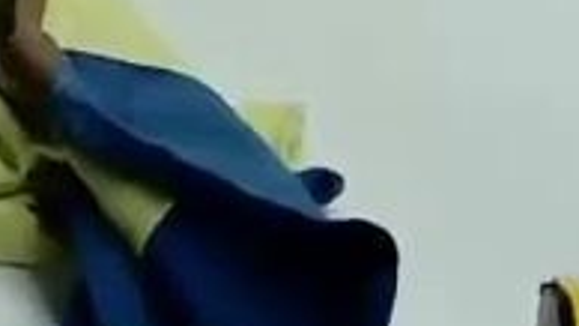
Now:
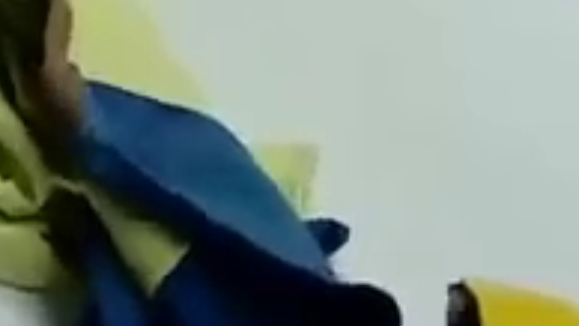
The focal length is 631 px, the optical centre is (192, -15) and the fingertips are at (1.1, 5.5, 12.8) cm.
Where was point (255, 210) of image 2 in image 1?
[240, 159]
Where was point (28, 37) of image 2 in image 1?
[4, 17]
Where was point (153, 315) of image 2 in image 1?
[144, 275]
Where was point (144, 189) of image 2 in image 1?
[125, 148]
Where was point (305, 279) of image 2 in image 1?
[294, 219]
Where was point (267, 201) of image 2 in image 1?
[252, 151]
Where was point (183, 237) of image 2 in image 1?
[168, 193]
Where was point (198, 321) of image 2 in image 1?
[191, 277]
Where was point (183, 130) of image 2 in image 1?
[164, 90]
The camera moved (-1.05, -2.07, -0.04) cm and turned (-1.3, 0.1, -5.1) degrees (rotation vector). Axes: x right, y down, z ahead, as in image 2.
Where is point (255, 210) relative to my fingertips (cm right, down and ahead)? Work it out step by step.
In image 1: (240, 159)
Lens distortion: too large to triangulate
Depth ≈ 18.5 cm
Right of the camera ≈ 1.9 cm
Down from the camera ≈ 6.9 cm
Offset = (right, down, depth) − fingertips = (1.9, 6.9, 18.5) − (1.1, 5.5, 12.8) = (0.8, 1.4, 5.7) cm
If I closed now, would that point be between the fingertips? no
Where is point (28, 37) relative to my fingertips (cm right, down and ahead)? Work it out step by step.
In image 1: (4, 17)
Lens distortion: small
Without the rotation = (4, 17) rotated by (1.3, -0.1, 5.1) degrees = (1, -14)
Parallax in y = -14 − 37 = -51 px
Pixels from centre = -14 − (-15) = 1 px
Depth = (focal length × move down − pixels from centre × move ahead) / parallax = (631 × (-2.07) − 1 × (-0.04)) / (-51) = (-1306.17 − (-0.04)) / (-51) = -1306.13 / (-51) = 25.6 cm
Right of the camera ≈ -6.9 cm
Down from the camera ≈ 2.2 cm
Offset = (right, down, depth) − fingertips = (-6.9, 2.2, 25.6) − (1.1, 5.5, 12.8) = (-8.0, -3.3, 12.8) cm
If I closed now, would that point be between the fingertips? no
